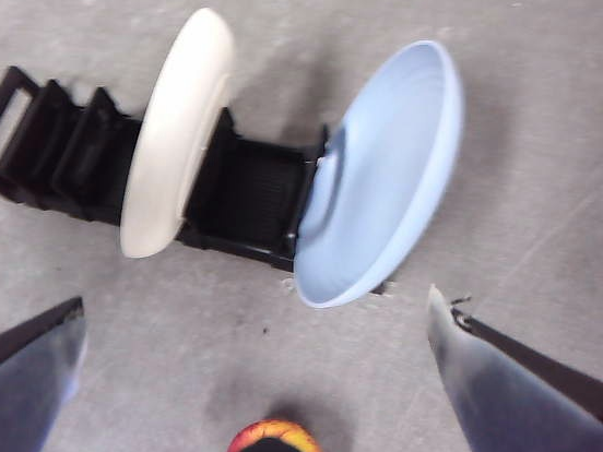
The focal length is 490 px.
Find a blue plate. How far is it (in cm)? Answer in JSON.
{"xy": [382, 174], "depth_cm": 36.7}
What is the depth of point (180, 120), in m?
0.303
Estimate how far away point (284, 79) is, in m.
0.511
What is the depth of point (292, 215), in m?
0.429
